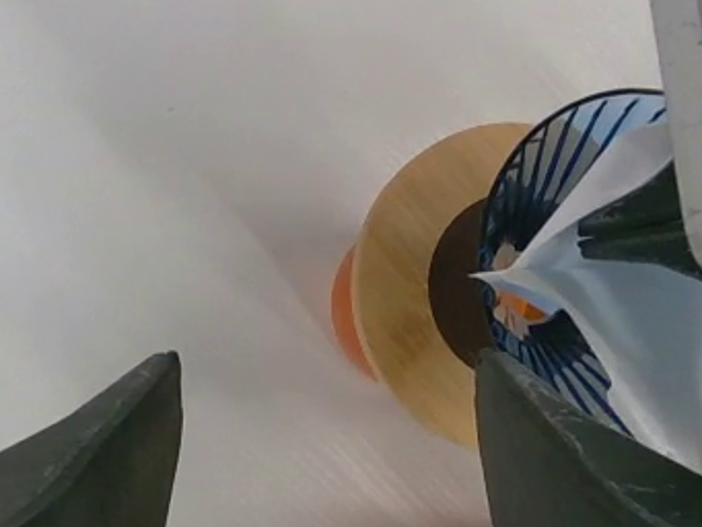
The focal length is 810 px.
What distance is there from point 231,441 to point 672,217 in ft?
0.908

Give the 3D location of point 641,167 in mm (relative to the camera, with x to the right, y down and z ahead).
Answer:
(68, -22, 190)

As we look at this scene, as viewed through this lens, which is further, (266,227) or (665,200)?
(266,227)

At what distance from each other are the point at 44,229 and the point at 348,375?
0.168 meters

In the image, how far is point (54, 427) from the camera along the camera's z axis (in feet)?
0.348

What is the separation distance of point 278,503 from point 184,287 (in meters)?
0.118

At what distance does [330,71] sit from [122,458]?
34.2 cm

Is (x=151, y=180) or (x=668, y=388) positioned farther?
(x=151, y=180)

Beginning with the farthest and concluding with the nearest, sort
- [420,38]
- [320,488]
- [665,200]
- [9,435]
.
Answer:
[420,38] → [320,488] → [9,435] → [665,200]

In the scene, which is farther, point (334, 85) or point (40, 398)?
point (334, 85)

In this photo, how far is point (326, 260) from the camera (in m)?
0.416

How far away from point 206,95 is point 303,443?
0.184 m

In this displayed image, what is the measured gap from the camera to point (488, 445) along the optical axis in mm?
141

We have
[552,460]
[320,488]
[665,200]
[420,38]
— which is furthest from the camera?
[420,38]

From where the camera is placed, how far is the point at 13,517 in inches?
2.99

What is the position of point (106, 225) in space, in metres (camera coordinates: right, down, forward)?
(-0.121, -0.019, 0.395)

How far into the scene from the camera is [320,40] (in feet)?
1.396

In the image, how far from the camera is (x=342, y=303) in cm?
39.3

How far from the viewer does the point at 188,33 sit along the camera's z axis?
412 millimetres

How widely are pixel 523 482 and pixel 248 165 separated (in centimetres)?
31.8

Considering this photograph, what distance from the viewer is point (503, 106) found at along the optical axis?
443 mm

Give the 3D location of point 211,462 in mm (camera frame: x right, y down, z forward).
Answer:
(-69, 98, 395)

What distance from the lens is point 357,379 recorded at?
0.413 meters
